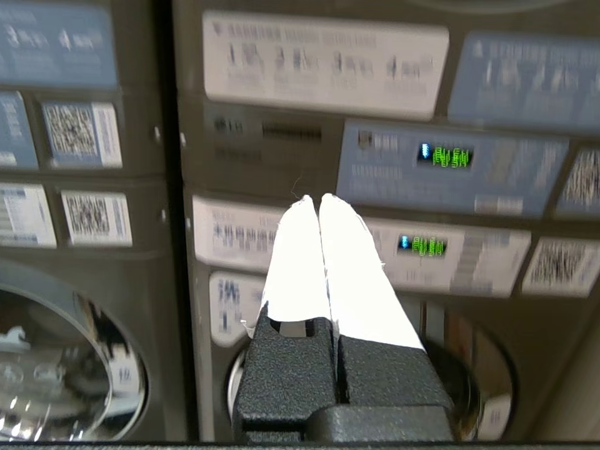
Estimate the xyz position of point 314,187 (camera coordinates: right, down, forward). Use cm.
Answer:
(1.8, -5.0, 55.0)

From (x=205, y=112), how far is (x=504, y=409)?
0.73 m

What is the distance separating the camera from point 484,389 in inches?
29.19

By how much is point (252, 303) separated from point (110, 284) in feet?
0.81

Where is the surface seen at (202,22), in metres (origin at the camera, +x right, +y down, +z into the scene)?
(-0.114, -0.236, 0.470)

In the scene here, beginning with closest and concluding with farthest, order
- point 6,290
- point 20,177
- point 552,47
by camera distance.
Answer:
point 552,47, point 20,177, point 6,290

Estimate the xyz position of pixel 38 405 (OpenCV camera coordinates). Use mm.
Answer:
(-543, 373, 816)

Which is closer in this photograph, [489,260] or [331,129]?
[331,129]

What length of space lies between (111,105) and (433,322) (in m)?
0.58

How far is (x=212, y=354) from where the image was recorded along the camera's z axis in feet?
2.36

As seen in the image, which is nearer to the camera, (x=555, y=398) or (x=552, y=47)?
(x=552, y=47)

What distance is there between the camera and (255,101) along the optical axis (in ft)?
1.66

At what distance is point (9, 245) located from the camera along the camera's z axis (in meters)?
0.63

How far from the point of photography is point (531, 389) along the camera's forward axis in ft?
2.46

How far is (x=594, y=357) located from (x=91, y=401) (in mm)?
947

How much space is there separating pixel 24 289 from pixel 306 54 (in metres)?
0.61

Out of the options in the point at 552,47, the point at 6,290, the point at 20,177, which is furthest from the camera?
the point at 6,290

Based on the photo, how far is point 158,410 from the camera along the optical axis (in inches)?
32.79

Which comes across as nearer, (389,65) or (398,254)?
(389,65)

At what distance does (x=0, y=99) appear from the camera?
0.52 metres

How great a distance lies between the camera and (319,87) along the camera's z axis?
1.607 ft

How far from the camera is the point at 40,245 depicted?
63.0 centimetres

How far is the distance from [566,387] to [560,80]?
581 mm
